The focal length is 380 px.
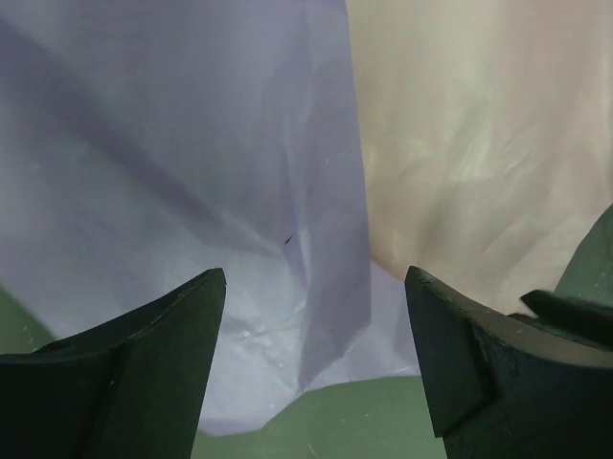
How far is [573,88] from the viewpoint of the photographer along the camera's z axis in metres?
0.278

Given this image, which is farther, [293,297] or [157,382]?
[293,297]

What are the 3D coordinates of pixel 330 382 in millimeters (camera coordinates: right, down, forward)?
(14, 111, 271)

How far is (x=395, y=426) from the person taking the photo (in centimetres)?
31.7

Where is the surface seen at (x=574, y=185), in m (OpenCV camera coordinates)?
(0.220, -0.037, 0.310)

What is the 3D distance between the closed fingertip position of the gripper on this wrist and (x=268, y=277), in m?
0.055

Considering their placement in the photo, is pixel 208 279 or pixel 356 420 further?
pixel 356 420

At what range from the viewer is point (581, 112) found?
0.945ft

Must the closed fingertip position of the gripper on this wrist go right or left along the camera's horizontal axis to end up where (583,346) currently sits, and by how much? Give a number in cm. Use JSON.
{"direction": "right", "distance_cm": 5.5}

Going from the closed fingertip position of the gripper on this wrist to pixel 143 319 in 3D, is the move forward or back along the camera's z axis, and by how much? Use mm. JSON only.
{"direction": "back", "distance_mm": 56}

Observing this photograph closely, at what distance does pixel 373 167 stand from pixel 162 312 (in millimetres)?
171

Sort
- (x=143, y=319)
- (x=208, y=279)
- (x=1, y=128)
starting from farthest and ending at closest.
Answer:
(x=1, y=128), (x=208, y=279), (x=143, y=319)

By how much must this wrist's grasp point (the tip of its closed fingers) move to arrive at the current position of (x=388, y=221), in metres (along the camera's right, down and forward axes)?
(0.051, -0.025, 0.104)

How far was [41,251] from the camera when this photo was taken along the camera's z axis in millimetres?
180

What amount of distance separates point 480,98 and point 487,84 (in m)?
0.010

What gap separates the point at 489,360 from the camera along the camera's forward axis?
7.8 cm

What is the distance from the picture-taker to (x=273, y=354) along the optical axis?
0.207 meters

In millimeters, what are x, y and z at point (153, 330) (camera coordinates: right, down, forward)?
(-37, 23, 87)

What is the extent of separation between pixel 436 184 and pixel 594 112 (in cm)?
15.4

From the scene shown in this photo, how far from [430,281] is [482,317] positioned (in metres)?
0.034

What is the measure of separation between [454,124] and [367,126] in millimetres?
66

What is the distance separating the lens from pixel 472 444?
0.285 feet

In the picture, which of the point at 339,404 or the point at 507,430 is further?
the point at 339,404

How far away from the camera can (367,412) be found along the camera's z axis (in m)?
0.300

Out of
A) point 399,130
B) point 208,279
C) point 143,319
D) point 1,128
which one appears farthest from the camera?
point 399,130

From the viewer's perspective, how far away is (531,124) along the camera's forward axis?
0.899 feet
